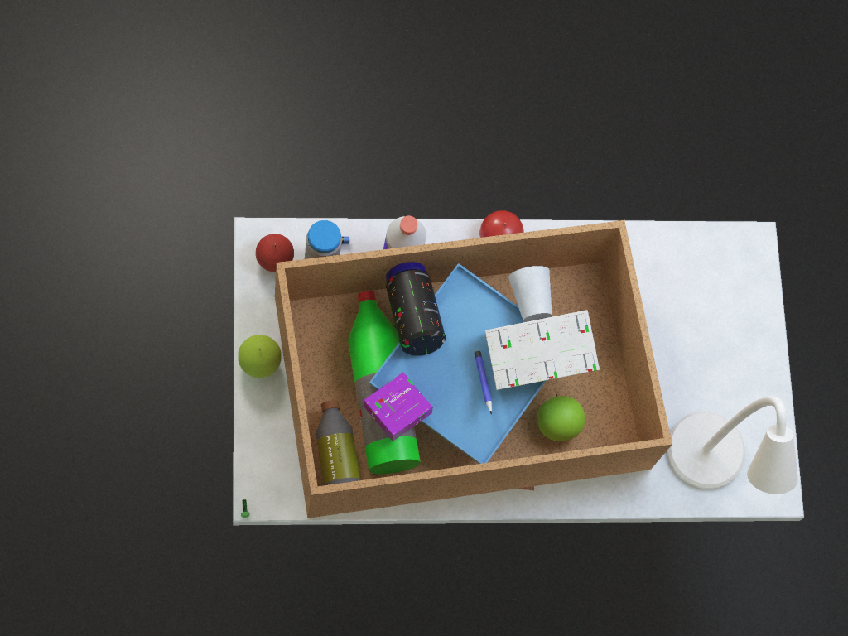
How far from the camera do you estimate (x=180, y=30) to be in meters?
4.118

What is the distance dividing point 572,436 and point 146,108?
1.409 meters

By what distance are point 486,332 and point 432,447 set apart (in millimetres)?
243

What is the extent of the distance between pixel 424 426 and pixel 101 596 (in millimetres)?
904

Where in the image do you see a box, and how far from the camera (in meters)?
[542, 349], 3.054 meters

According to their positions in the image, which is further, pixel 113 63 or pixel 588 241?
pixel 113 63

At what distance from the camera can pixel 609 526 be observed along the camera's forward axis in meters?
3.842

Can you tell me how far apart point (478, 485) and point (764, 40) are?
163.0 cm

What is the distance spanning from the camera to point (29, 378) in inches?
150.74

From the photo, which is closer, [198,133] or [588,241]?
[588,241]

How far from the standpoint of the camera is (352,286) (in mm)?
3221

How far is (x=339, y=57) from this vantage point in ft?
13.560

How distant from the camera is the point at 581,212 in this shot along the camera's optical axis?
406.6cm

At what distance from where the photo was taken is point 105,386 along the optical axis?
12.593 feet

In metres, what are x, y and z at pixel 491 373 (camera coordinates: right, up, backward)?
(0.114, -0.093, -3.123)

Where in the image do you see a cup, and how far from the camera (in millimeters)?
(532,292), 3092 millimeters

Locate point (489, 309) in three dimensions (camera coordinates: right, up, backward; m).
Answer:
(0.112, 0.015, -3.144)

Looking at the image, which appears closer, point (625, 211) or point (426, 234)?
point (426, 234)

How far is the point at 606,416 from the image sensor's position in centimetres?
322.1
